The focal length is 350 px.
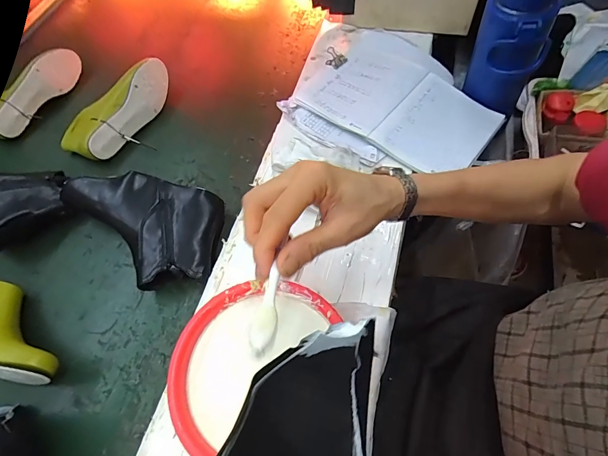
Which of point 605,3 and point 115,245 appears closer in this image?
point 115,245

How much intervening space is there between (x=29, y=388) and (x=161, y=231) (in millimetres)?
275

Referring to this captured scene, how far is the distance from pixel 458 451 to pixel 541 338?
0.220 m

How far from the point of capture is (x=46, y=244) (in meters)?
0.580

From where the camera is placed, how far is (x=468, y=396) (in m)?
0.432

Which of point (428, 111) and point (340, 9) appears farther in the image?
point (340, 9)

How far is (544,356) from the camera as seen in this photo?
0.268 meters

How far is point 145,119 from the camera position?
27.03 inches

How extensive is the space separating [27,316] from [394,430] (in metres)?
0.554

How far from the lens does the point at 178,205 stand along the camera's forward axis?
52.8cm

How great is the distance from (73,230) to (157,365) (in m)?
0.283

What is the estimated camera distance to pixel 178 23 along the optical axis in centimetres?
88.1

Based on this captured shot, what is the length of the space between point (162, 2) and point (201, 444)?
99.3 cm

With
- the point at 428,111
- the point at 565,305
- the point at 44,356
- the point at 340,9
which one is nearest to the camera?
the point at 565,305

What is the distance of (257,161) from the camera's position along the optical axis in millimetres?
620

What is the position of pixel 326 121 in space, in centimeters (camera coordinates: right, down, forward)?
(3.9, -18.3, 60.3)

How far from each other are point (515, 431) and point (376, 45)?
0.653m

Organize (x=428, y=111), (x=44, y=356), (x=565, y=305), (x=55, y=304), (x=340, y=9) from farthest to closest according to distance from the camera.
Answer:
1. (x=340, y=9)
2. (x=428, y=111)
3. (x=55, y=304)
4. (x=44, y=356)
5. (x=565, y=305)

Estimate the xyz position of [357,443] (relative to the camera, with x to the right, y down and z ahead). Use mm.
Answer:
(22, 90, 146)

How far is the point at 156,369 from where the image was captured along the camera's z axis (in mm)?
475

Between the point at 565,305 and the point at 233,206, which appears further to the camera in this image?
the point at 233,206

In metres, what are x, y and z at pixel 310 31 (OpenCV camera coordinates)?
(0.015, -0.442, 0.787)

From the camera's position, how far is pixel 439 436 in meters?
0.424
